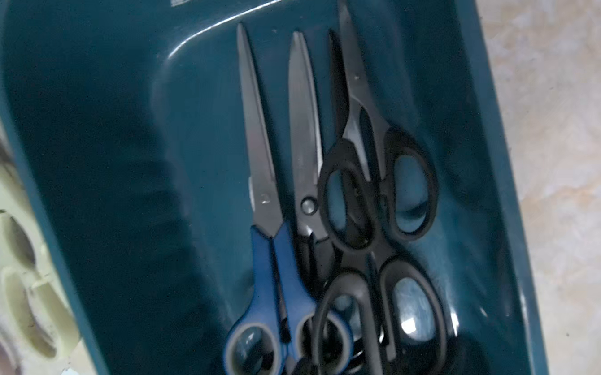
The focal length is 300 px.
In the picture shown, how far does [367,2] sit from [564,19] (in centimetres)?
9.1

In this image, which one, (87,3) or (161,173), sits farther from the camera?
(161,173)

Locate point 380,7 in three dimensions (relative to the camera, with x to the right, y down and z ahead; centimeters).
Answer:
(3.9, -8.0, 14.6)

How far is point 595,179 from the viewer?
13.2 centimetres

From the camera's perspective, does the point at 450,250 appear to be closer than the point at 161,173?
Yes

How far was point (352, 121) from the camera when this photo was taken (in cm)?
14.9

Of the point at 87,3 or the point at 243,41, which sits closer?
the point at 87,3

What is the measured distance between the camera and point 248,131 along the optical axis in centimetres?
16.2

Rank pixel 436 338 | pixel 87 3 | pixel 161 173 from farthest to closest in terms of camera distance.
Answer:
pixel 161 173, pixel 436 338, pixel 87 3

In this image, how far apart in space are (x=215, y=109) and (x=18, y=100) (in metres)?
0.08

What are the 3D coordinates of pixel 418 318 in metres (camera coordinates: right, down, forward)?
(0.065, 0.067, 0.156)

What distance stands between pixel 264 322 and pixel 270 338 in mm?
10

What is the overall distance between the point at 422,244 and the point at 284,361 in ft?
0.30

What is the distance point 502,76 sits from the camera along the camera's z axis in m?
0.14

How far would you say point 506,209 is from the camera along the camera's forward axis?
9.0cm

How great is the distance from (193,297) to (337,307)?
0.267 ft

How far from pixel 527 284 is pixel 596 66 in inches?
4.29

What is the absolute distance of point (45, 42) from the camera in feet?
0.41

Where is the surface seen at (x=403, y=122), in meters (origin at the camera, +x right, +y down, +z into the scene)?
(0.053, -0.030, 0.150)

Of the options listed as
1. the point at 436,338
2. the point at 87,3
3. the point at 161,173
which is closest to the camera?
the point at 87,3

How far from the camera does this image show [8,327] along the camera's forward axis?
9.10 inches

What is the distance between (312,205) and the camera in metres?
0.16

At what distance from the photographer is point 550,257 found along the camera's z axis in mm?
140
